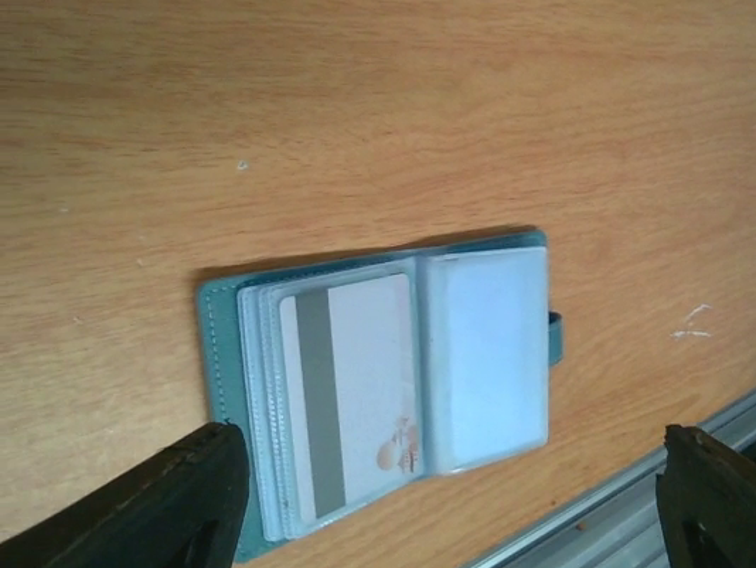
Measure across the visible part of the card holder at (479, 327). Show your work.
Real size: about 9.6 cm
Opposite edges: (368, 255), (406, 481)
Size in the image = sqrt((406 - 368)^2 + (481 - 255)^2) = 229 px
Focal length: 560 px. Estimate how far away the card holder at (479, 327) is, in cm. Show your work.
Depth = focal length * real size / size in the image = 560 * 9.6 / 229 = 23.5 cm
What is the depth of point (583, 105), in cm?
27.6
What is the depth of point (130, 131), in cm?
16.4
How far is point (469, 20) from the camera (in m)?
0.228
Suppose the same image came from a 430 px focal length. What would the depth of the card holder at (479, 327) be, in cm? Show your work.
Depth = focal length * real size / size in the image = 430 * 9.6 / 229 = 18.0 cm
